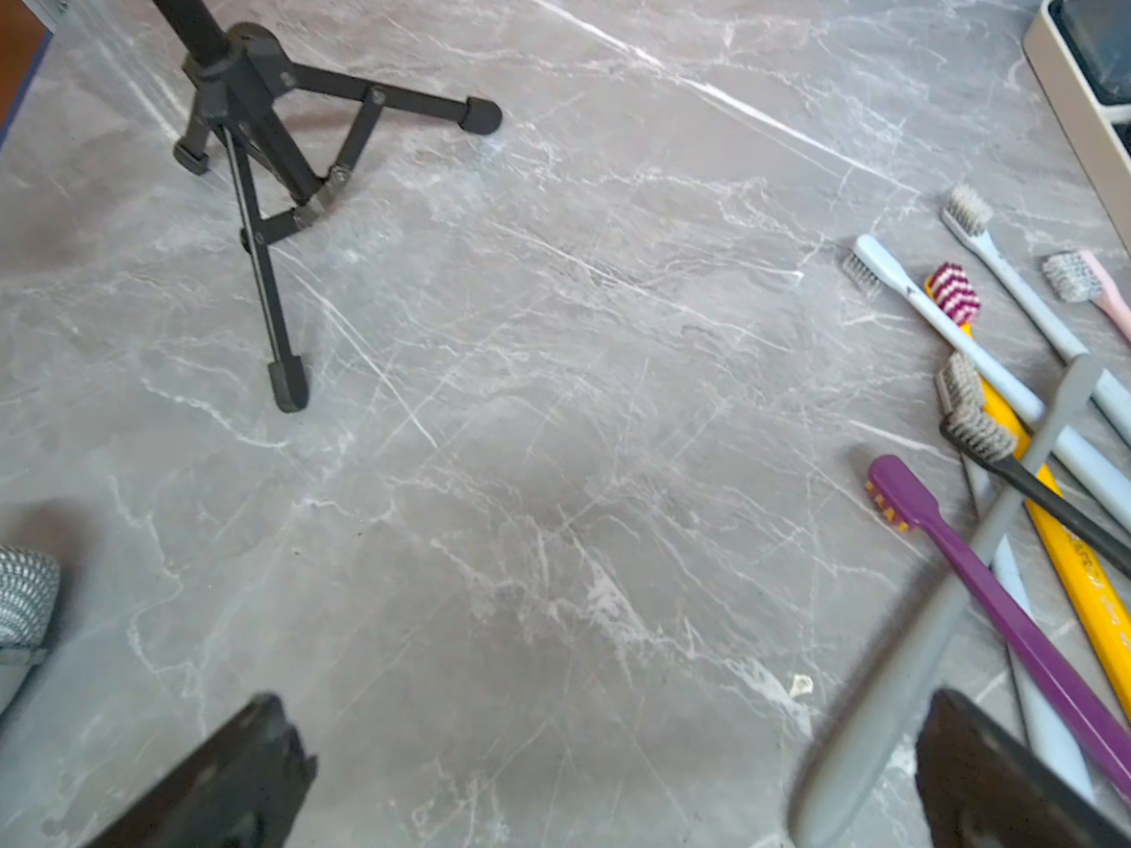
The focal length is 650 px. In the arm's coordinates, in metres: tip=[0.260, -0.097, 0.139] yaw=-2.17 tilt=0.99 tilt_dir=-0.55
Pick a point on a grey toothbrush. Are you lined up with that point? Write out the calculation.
Grey toothbrush: at (925, 625)
Where the gripper would land if it went straight down: (641, 744)
Error right in the picture: about 0.094 m
Error up in the picture: about 0.031 m
Picture right, in the arm's axes = (cos(yaw), sin(yaw)) = (cos(-2.17), sin(-2.17)) = (-0.564, -0.826)
Picture up, in the arm's axes = (-sin(yaw), cos(yaw)) = (0.826, -0.564)
Move = error right * picture right + error up * picture up = 0.094 * (-0.564, -0.826) + 0.031 * (0.826, -0.564) = (-0.027, -0.095) m
New position = tip + move = (0.260, -0.097) + (-0.027, -0.095) = (0.233, -0.192) m
Distance to move = sqrt((-0.027)^2 + (-0.095)^2) = 0.099 m
Lined up (within 0.02 m)? 0.099 >= 0.02, so no
